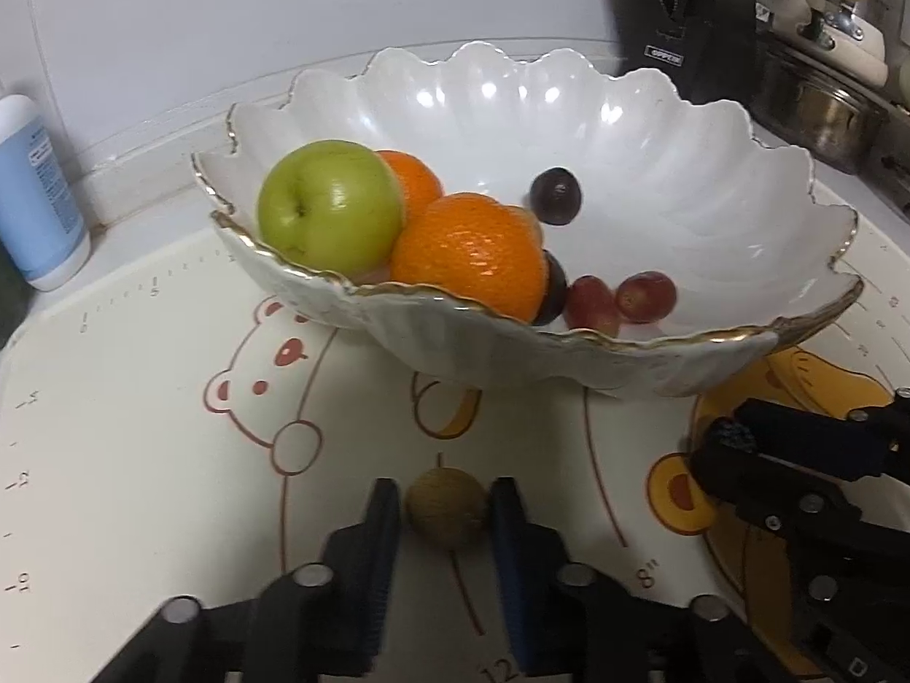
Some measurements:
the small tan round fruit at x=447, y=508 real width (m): 0.023
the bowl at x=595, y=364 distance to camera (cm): 9.3
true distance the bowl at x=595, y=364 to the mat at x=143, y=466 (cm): 15.4
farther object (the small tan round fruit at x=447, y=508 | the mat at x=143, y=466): mat
